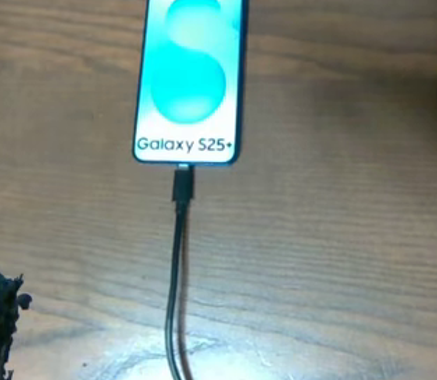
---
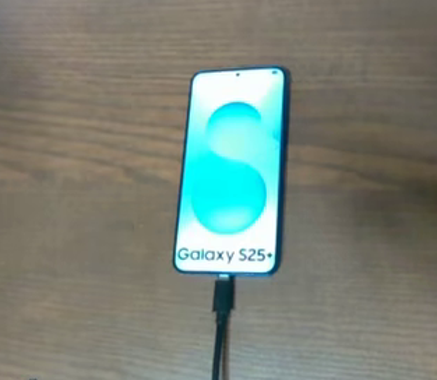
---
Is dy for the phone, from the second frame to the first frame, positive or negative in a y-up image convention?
Positive
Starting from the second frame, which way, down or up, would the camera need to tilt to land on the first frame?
Down
